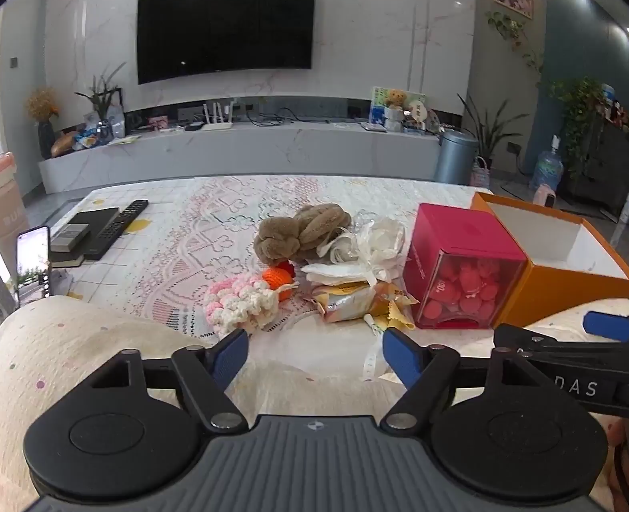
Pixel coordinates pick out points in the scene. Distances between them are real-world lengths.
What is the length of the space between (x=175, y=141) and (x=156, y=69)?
574 millimetres

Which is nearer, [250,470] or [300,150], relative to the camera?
[250,470]

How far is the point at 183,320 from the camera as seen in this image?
345 mm

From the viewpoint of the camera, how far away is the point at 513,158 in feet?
6.92

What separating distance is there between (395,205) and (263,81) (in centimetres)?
162.7

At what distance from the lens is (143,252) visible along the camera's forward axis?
1.510 feet

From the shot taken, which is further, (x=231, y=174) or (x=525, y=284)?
(x=231, y=174)

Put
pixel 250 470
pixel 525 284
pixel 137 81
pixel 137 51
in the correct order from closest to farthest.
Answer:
pixel 250 470 < pixel 525 284 < pixel 137 51 < pixel 137 81

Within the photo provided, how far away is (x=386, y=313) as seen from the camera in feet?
1.16

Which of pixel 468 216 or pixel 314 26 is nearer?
pixel 468 216

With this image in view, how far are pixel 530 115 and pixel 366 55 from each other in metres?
1.52

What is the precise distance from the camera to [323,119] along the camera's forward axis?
6.386 feet

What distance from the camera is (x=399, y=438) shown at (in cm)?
5.5

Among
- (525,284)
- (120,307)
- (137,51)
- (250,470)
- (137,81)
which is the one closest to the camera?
(250,470)

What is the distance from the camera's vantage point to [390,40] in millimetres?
1591

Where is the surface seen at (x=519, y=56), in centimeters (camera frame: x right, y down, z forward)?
(164.4, -162.4, 155.7)

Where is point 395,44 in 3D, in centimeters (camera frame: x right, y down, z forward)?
(54.8, -144.8, 160.6)

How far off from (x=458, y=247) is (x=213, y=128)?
1822 millimetres

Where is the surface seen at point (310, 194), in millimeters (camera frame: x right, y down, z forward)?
(-9, -137, 656)

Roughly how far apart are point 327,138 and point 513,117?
5.238ft

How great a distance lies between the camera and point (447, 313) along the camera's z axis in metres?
0.34

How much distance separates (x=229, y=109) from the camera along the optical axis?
1800 millimetres

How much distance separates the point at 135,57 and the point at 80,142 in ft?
2.47
